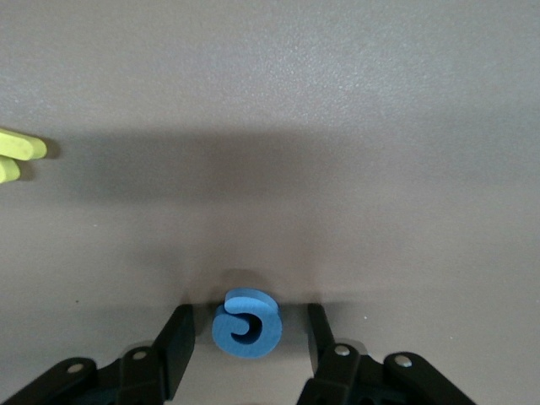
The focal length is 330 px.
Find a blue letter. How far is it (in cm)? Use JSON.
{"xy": [245, 323], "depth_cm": 14.5}
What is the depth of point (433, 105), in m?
0.131
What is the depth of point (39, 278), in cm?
14.7
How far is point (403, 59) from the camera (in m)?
0.126
